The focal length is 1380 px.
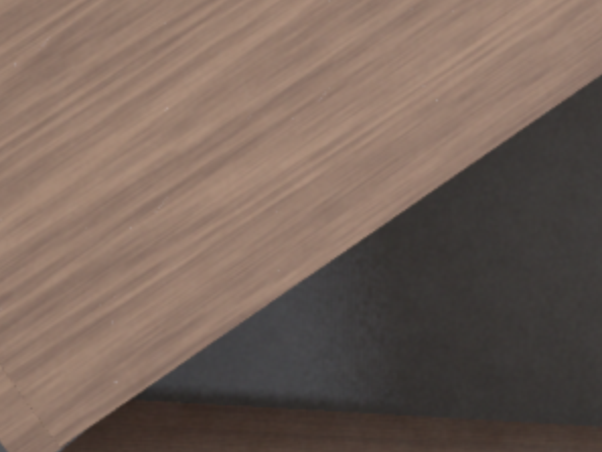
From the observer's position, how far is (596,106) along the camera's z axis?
0.58 metres

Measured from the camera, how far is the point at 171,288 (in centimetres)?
42.9

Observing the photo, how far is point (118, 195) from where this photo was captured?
429 mm

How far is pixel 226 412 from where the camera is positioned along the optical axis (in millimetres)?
559

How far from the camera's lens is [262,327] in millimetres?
583
